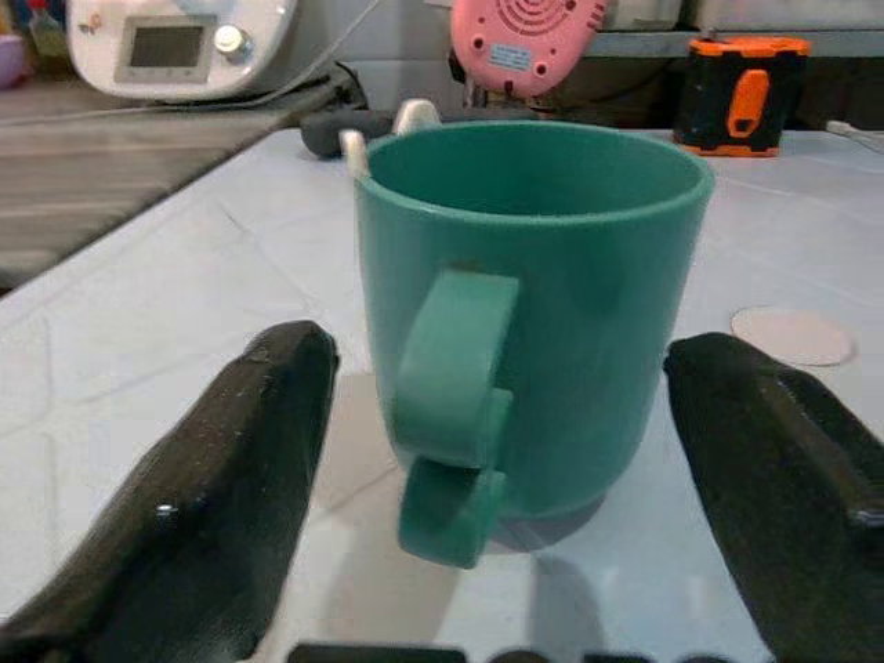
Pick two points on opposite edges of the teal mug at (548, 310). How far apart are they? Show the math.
Actual size ≈ 10.8 cm
Edges: (522, 122), (576, 509)
Apparent size = √((576 − 522)² + (509 − 122)²) = 391 px
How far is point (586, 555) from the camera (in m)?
0.152
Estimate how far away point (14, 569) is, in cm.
15.3
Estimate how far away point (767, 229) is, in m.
0.348
